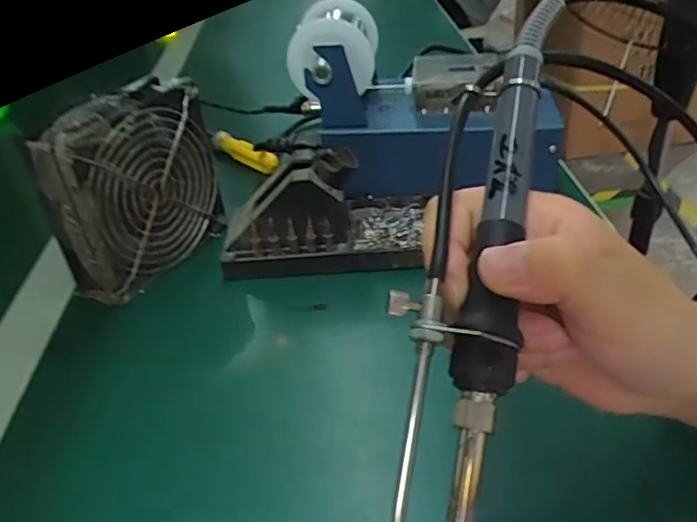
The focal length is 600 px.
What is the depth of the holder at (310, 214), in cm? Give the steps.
Edge pixels: (229, 224), (423, 211)
Real size: about 14.3 cm
Apparent size = sqrt((423 - 229)^2 + (224 - 211)^2) = 194 px
Depth = focal length * real size / apparent size = 600 * 14.3 / 194 = 44.2 cm
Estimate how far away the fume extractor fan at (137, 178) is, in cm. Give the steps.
Edge pixels: (101, 94), (166, 271)
Real size: about 13.5 cm
Apparent size = sqrt((166 - 101)^2 + (271 - 94)^2) = 189 px
Depth = focal length * real size / apparent size = 600 * 13.5 / 189 = 42.9 cm
